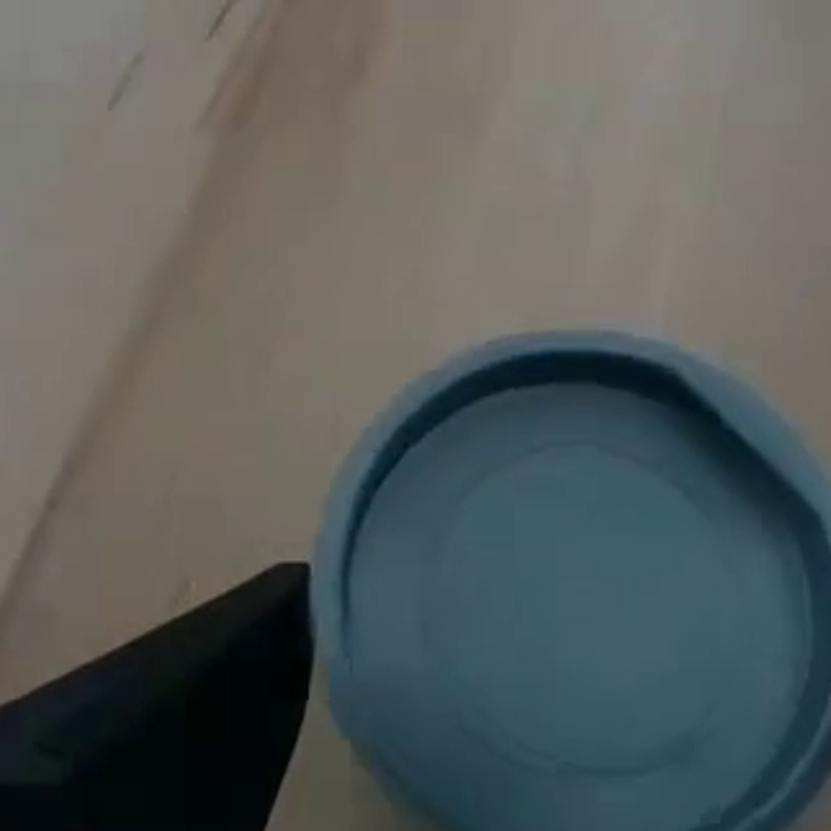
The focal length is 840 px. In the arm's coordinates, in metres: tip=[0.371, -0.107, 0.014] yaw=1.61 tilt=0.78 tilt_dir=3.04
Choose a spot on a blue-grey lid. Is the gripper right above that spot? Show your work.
Blue-grey lid: at (593, 621)
Going straight down, the gripper lands at: (597, 616)
Gap right in the picture ≈ -0.002 m
Gap up in the picture ≈ -0.003 m
Picture right, in the arm's axes = (cos(yaw), sin(yaw)) = (cos(1.61), sin(1.61)) = (-0.039, 0.999)
Picture up, in the arm's axes = (-sin(yaw), cos(yaw)) = (-0.999, -0.039)
Move = gap right * picture right + gap up * picture up = -0.002 * (-0.039, 0.999) + (-0.003) * (-0.999, -0.039) = (0.003, -0.002) m
New position = tip + move = (0.371, -0.107) + (0.003, -0.002) = (0.374, -0.109) m
Distance to move = sqrt(0.003^2 + (-0.002)^2) = 0.004 m
Lined up (within 0.02 m)? 0.004 < 0.02, so yes
